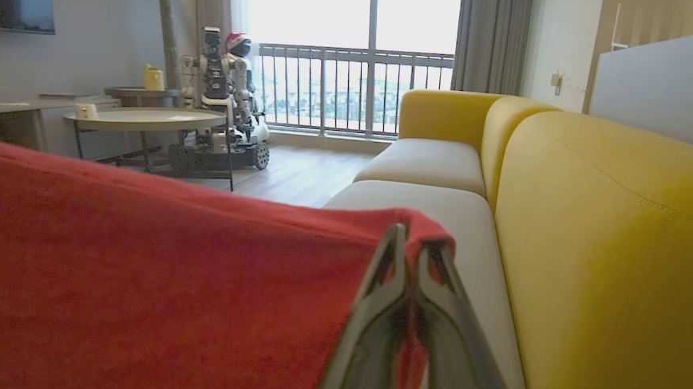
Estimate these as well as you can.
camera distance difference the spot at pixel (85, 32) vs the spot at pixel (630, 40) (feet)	4.8
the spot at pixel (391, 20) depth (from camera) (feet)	11.8
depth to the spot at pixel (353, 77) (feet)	12.5
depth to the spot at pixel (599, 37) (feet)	4.5
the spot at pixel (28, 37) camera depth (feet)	8.1
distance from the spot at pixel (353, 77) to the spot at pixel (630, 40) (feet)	8.9
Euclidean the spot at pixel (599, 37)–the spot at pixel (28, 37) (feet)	9.8
